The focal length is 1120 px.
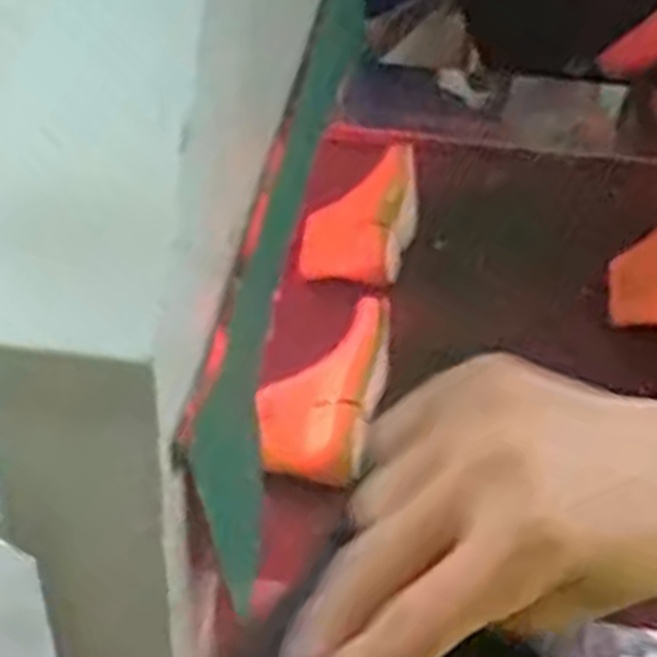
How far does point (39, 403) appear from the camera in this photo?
0.587 metres

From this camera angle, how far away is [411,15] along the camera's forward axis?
2.334m

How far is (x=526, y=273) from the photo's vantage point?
5.270 ft

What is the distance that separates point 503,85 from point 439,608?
1.690 m

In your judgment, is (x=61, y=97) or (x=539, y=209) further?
(x=539, y=209)

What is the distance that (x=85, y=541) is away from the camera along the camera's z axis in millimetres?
650

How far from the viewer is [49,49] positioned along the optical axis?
0.569 metres

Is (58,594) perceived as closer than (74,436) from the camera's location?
No

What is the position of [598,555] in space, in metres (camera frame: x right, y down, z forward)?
(0.070, 0.059, 0.290)

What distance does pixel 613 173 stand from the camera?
55.12 inches

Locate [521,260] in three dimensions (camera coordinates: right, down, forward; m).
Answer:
(0.269, -0.094, 1.574)

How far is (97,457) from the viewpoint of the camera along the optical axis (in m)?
0.612

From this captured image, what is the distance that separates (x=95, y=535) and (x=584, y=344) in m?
0.672

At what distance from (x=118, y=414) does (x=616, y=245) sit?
39.86 inches

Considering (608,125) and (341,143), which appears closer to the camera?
(341,143)

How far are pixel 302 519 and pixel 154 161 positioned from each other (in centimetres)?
44.9

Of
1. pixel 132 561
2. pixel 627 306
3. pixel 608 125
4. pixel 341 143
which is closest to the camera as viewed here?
pixel 132 561

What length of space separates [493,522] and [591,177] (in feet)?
3.826

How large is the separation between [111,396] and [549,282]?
108.7 centimetres

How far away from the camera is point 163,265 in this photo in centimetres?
55.5

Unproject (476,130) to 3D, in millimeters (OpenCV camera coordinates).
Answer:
(196, -263, 1498)

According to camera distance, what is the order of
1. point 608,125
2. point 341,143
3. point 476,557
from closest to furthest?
1. point 476,557
2. point 341,143
3. point 608,125

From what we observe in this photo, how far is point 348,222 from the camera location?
4.097 feet
